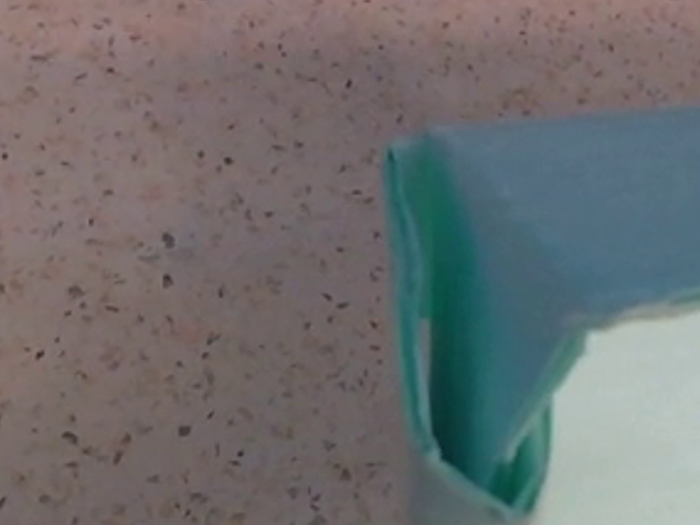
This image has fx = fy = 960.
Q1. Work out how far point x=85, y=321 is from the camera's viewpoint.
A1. Roughly 241 mm from the viewpoint.

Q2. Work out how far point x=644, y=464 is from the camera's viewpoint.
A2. Roughly 109 mm from the viewpoint.

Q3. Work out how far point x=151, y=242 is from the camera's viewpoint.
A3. Roughly 254 mm from the viewpoint.

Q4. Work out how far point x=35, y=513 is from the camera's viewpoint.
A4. Roughly 217 mm from the viewpoint.

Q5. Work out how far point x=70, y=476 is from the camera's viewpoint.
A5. Roughly 222 mm from the viewpoint.

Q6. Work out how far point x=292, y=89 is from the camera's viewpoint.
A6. Roughly 286 mm from the viewpoint.

